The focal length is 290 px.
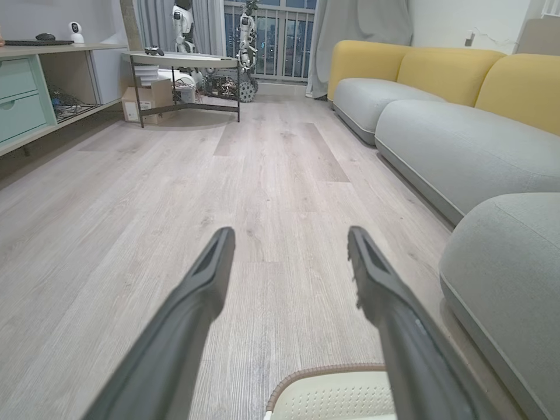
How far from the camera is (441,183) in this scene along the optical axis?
1077mm

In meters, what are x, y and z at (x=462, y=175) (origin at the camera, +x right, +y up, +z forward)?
(0.645, 0.123, 0.958)

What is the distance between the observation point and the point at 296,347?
25.42 inches

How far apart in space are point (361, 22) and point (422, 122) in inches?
99.38

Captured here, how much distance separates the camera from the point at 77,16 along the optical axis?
6.596ft

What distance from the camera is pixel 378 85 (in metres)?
2.12

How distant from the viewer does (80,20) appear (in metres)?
2.04

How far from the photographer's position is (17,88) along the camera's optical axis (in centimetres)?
123.4

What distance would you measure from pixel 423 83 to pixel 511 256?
216.9cm

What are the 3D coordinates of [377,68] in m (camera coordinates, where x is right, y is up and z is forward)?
(0.942, 1.373, 2.649)

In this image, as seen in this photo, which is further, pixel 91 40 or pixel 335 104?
pixel 335 104

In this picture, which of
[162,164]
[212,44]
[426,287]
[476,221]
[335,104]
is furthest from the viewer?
[212,44]

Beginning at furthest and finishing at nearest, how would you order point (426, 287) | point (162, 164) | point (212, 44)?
point (212, 44) > point (162, 164) > point (426, 287)

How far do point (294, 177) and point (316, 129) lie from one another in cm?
95.3

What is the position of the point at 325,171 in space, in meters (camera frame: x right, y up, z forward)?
(0.247, 0.211, 1.525)

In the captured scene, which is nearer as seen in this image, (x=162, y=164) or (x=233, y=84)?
(x=162, y=164)

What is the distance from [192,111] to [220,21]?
1445 millimetres

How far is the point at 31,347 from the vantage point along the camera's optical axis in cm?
63.3

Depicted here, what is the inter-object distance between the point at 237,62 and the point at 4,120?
141.9 centimetres

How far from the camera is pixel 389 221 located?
1.11m

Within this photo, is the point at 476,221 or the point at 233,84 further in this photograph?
the point at 233,84

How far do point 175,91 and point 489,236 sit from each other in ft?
8.59

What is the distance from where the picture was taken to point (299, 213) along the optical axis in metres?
1.14
